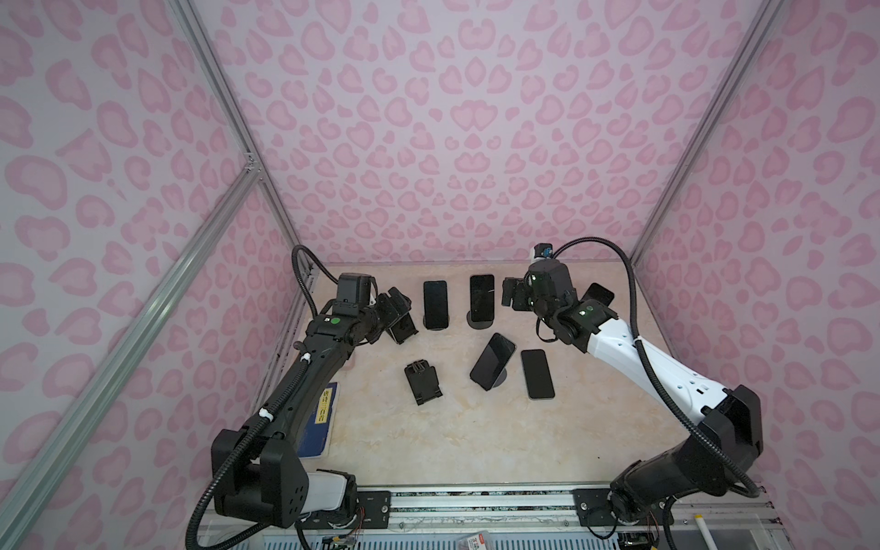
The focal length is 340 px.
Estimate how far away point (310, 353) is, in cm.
52.5
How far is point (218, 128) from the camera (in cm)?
81.7
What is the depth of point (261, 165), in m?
0.942
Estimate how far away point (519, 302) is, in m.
0.734
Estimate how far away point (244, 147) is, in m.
0.890
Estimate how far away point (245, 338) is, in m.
0.932
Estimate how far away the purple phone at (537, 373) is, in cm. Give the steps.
Real size ~ 14.3 cm
Edge pixels: (532, 348), (542, 398)
Size in the image = sqrt((542 - 532)**2 + (398 - 348)**2) = 51 px
Distance from the camera = focal length * real size / size in the image = 340 * 14.3 / 51 = 95.3 cm
